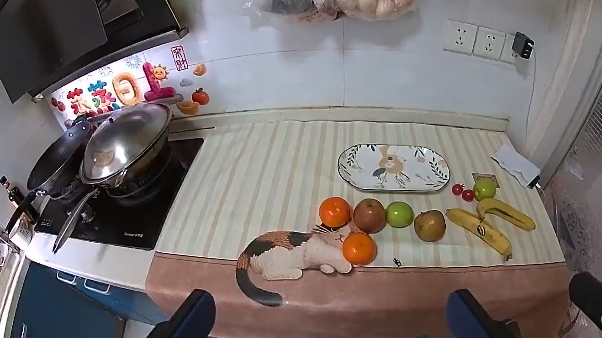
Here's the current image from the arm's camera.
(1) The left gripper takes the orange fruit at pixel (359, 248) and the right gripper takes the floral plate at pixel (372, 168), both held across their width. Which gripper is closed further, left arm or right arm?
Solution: left arm
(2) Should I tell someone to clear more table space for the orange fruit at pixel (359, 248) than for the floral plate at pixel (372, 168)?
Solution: no
